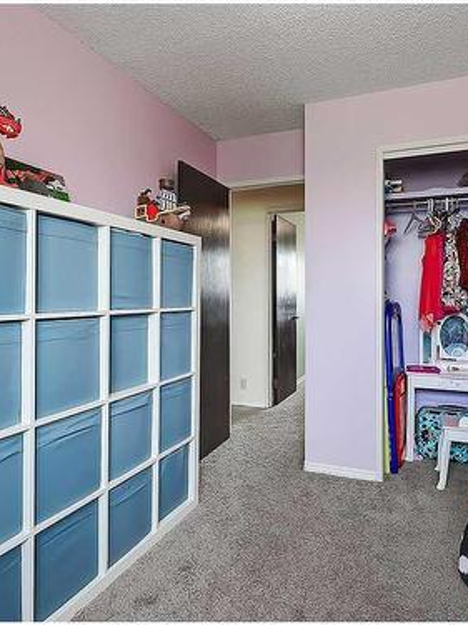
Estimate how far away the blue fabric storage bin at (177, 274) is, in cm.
216.8
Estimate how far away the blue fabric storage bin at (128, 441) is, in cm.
183.1
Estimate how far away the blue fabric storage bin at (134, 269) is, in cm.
183.0
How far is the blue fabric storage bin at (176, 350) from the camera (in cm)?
216.4
